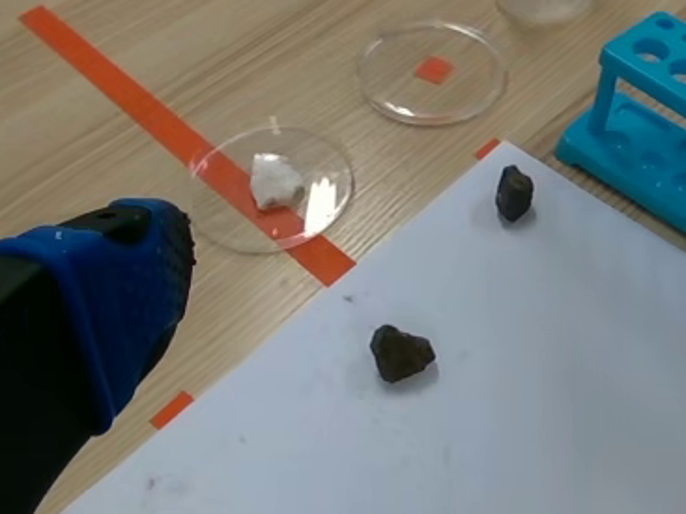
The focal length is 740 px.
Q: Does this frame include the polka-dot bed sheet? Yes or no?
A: no
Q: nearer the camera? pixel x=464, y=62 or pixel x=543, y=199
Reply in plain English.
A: Pixel x=543, y=199 sits closer.
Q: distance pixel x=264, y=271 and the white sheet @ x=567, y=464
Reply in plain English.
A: I get 17.4 cm.
